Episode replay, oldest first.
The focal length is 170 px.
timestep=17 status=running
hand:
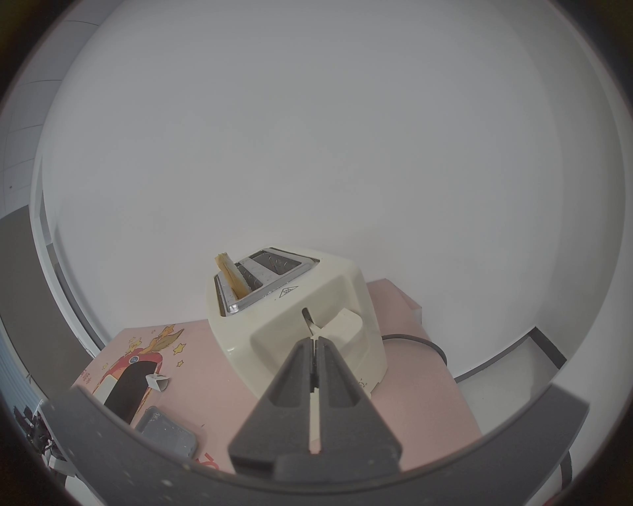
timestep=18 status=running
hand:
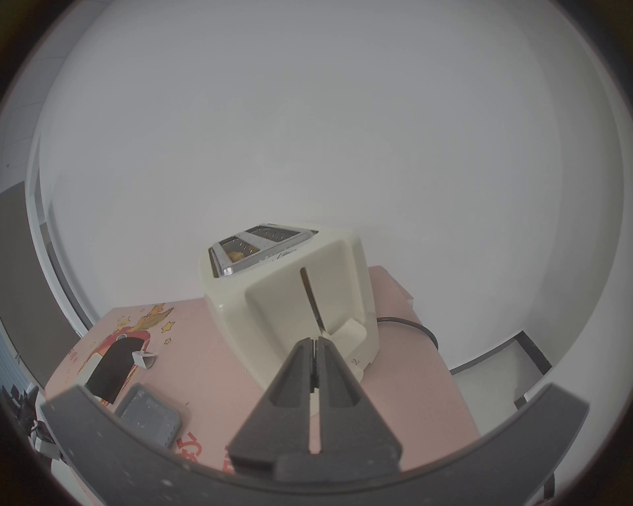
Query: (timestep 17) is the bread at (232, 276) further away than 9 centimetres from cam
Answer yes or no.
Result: yes
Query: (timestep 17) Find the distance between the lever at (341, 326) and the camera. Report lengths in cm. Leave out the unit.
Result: 10.9
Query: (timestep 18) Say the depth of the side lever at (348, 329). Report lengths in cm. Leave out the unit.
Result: 13.1
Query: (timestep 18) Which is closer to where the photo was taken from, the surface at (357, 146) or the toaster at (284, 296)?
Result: toaster at (284, 296)
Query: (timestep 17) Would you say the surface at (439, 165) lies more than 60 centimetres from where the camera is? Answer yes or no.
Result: no
